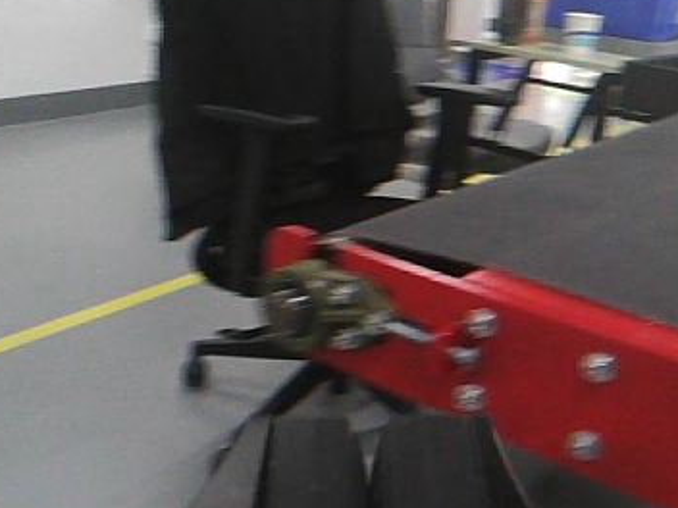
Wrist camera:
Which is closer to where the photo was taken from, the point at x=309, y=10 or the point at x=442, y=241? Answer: point at x=442, y=241
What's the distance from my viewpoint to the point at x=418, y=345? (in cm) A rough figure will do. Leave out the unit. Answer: 64
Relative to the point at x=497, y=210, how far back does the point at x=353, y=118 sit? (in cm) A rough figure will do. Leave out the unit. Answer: 107
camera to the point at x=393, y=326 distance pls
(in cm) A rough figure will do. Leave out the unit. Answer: 65
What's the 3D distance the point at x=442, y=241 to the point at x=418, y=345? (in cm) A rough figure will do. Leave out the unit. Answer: 10
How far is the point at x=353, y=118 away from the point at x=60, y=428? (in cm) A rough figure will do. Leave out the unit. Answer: 81
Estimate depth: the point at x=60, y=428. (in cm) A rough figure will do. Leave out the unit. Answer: 178
